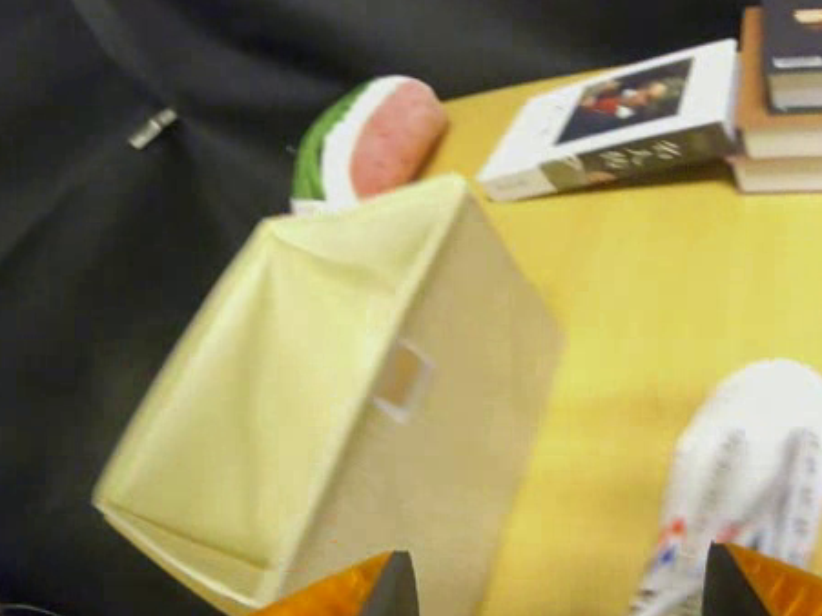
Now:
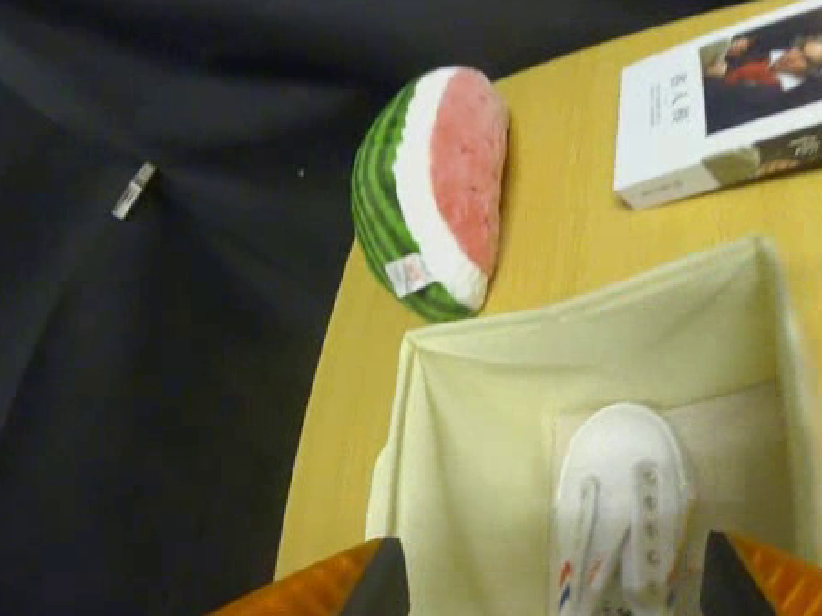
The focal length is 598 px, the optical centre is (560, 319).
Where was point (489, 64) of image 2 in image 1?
[443, 82]
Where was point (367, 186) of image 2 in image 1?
[307, 150]
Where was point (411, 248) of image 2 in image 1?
[319, 196]
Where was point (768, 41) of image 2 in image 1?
[632, 82]
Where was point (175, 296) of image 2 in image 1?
[154, 222]
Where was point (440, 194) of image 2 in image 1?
[353, 163]
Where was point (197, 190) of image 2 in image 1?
[203, 141]
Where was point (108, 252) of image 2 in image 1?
[116, 170]
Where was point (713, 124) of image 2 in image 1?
[560, 139]
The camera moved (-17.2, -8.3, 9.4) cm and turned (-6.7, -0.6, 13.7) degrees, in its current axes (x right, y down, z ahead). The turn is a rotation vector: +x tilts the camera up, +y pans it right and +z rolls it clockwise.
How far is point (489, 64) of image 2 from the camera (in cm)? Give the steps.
Same point in image 1: (443, 82)
Lens distortion: too large to triangulate
Depth by eye ≈ 71.8 cm
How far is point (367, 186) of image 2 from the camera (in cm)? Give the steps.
Same point in image 1: (307, 150)
Lens distortion: too large to triangulate
Depth by eye ≈ 51.8 cm
